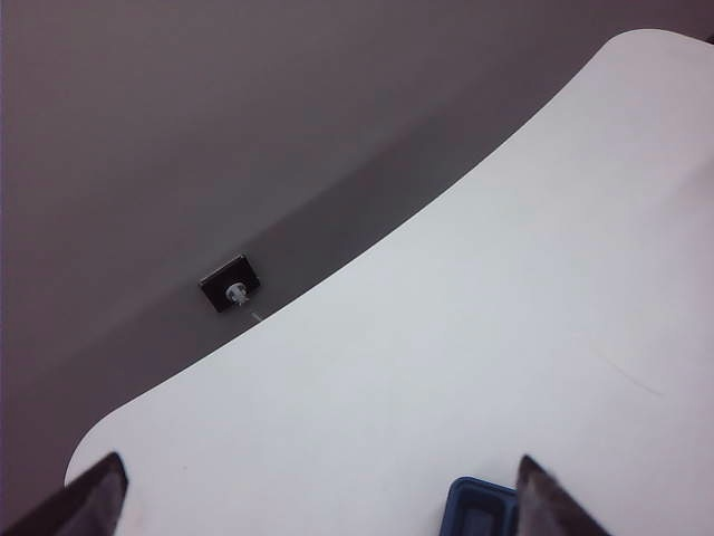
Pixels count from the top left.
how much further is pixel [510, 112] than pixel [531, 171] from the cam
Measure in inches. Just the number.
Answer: 22
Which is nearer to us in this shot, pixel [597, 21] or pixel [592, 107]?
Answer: pixel [592, 107]
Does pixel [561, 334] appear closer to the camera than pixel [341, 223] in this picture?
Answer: Yes
